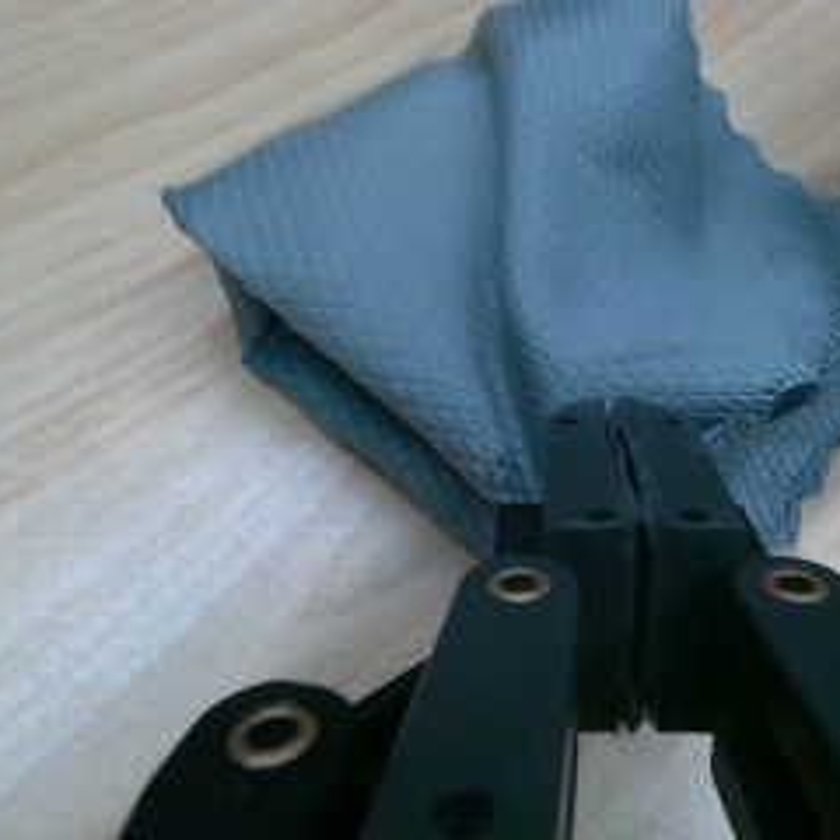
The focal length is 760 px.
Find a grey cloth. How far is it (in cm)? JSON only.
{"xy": [512, 246], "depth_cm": 11.4}
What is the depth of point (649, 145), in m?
0.14
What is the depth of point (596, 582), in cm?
7.6
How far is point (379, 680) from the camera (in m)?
0.12
